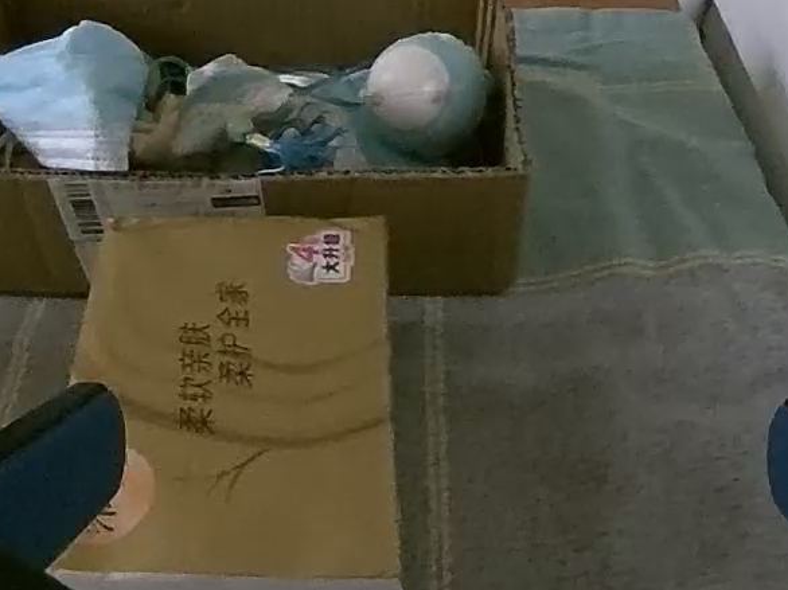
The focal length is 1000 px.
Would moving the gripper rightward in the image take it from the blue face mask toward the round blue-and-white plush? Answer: Yes.
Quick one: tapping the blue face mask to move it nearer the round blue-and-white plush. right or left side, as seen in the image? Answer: Left.
